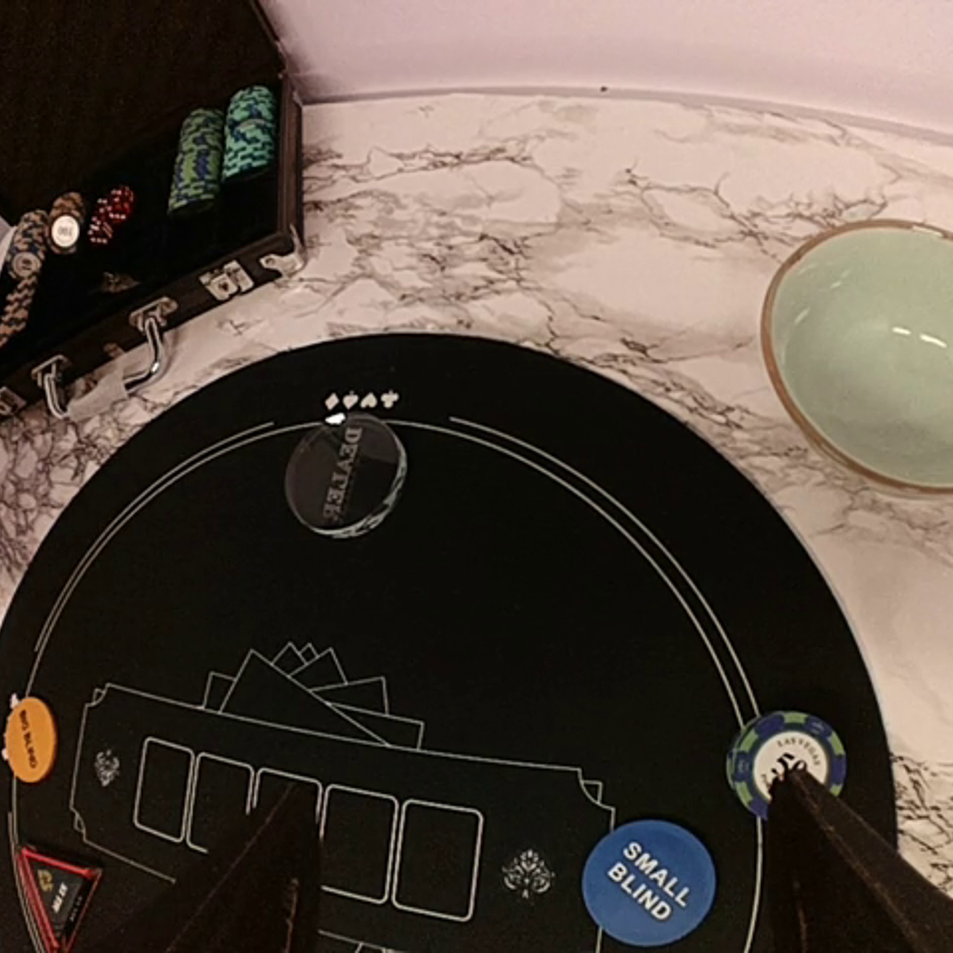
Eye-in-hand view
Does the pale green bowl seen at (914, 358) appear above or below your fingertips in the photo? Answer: above
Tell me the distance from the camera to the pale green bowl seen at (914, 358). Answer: 0.253m
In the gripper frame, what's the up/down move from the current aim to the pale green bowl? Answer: up 0.019m
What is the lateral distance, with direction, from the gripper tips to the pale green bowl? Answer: right 0.156m
